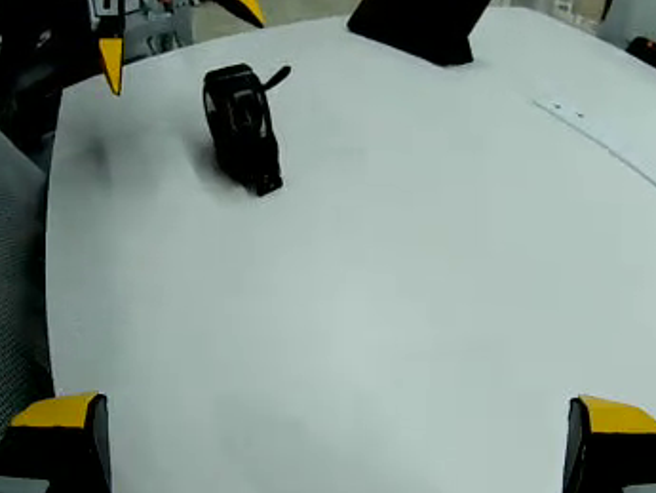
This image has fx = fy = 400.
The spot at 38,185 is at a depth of 36.5 cm.
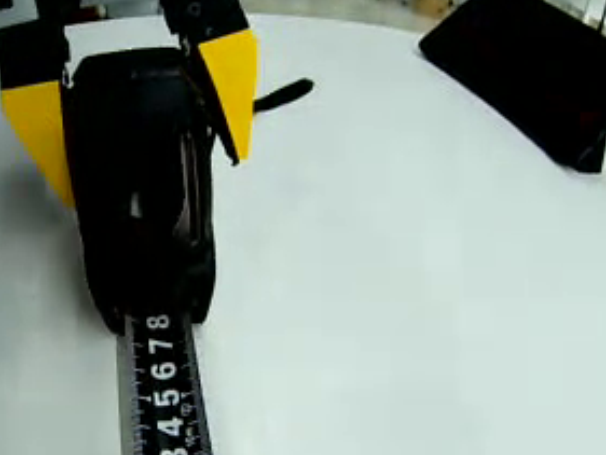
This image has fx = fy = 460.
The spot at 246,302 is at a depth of 17.2 cm.
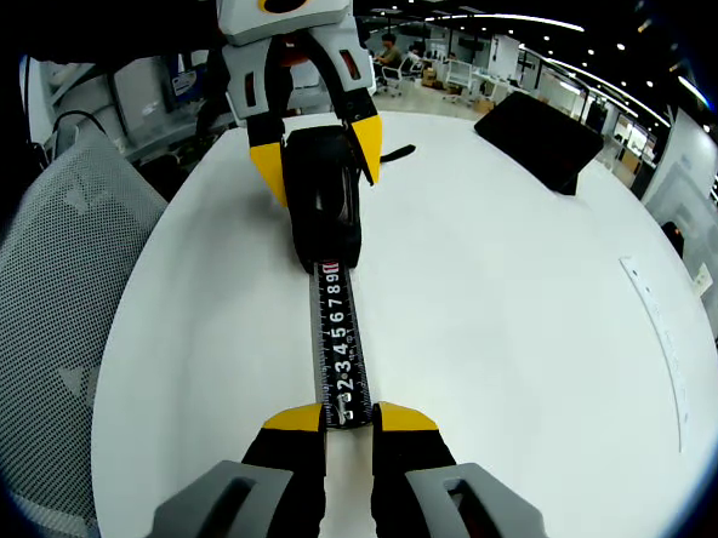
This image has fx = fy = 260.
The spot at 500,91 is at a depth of 270.5 cm.
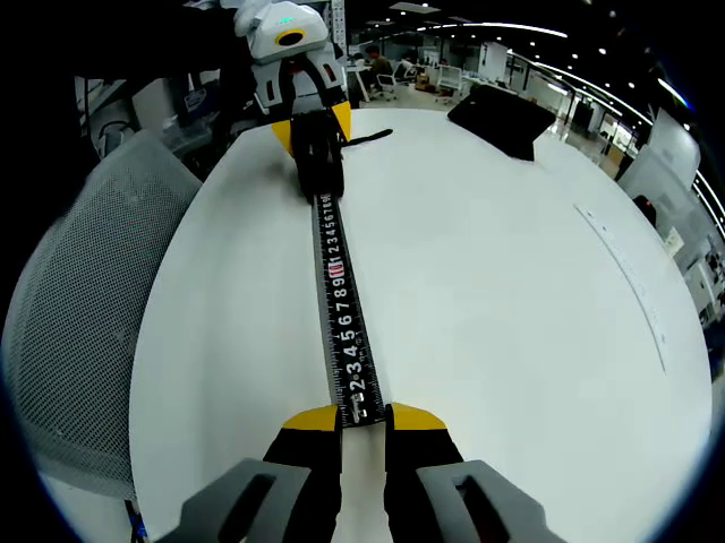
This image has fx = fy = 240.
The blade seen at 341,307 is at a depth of 15.2 cm.
